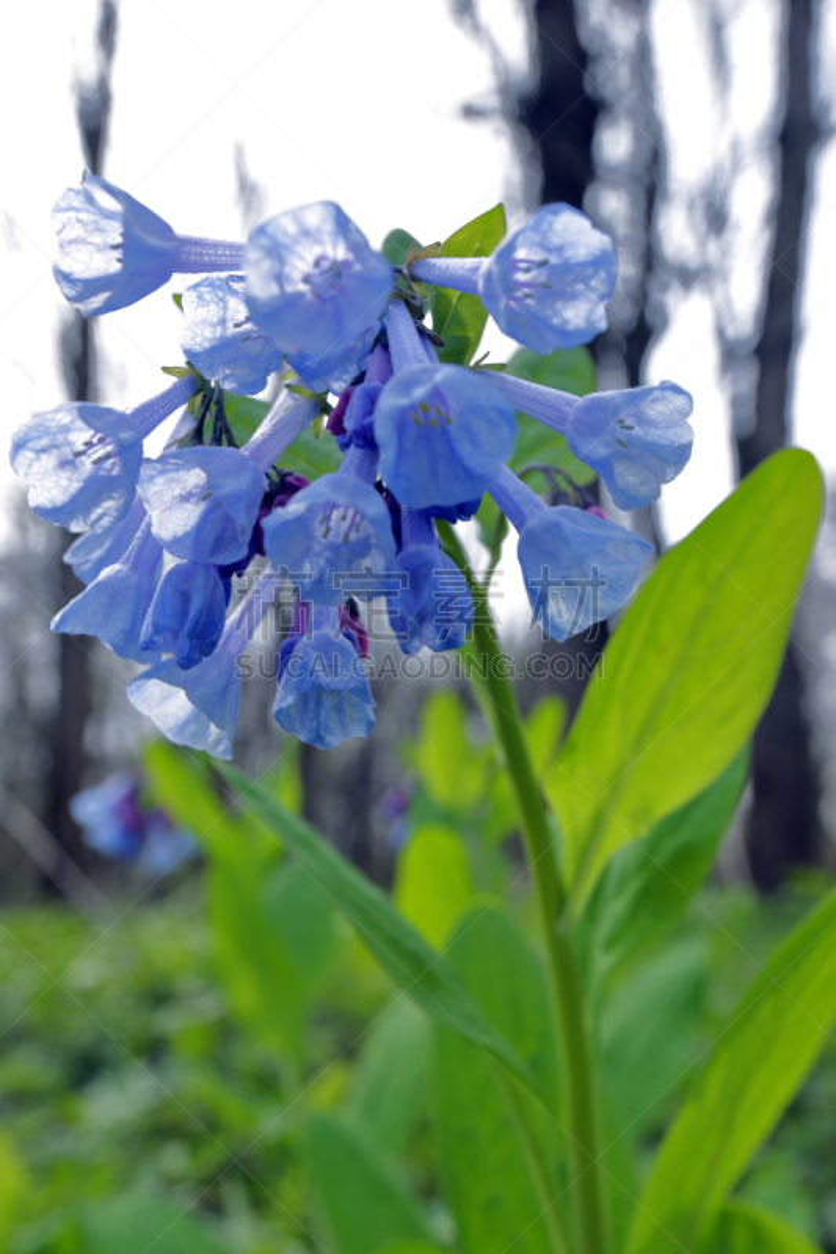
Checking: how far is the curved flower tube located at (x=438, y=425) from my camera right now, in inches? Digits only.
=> 4.1
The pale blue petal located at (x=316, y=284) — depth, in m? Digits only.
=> 0.100
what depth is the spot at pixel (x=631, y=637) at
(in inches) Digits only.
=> 5.8
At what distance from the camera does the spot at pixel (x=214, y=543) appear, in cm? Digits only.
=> 11.0
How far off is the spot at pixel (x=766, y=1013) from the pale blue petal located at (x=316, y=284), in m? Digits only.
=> 0.118
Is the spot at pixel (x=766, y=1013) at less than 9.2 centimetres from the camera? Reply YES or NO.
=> NO
